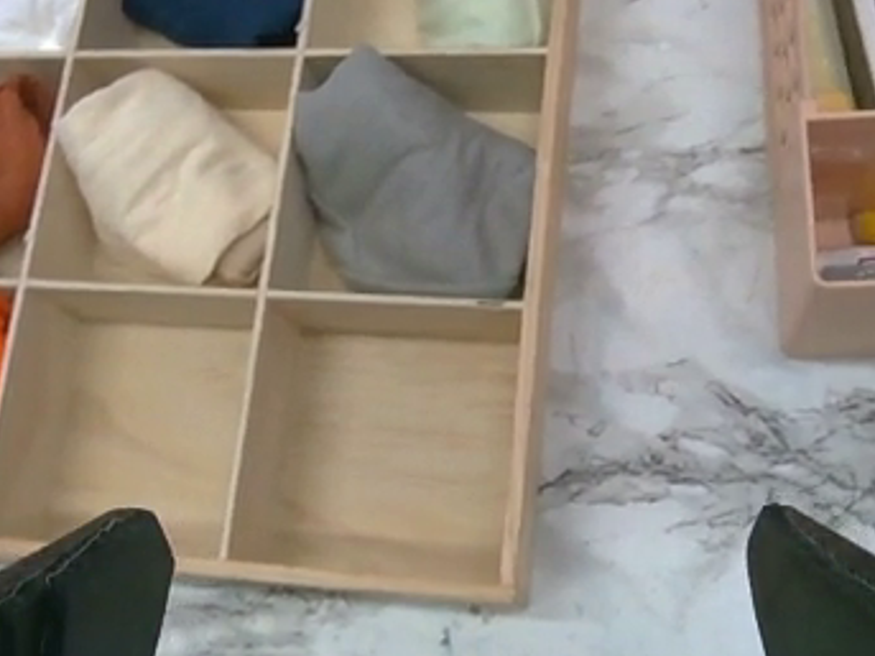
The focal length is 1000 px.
Quick one: is the plain pale garment located at (172, 177) leftward of the tool tip?
A: No B: Yes
B: Yes
How far ahead of the fingertips, along the approach axis, is the plain pale garment located at (172, 177)?
A: 7.6 cm B: 27.2 cm C: 14.4 cm
B: 27.2 cm
